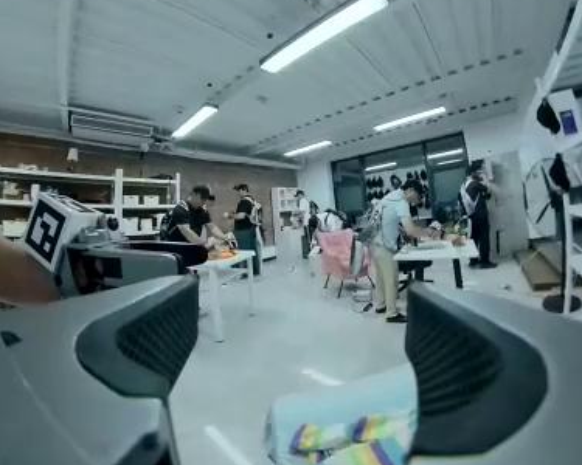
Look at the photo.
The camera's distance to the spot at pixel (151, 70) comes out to 197 centimetres.
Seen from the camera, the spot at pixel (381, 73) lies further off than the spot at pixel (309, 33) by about 110 centimetres.
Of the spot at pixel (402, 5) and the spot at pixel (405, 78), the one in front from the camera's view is the spot at pixel (402, 5).
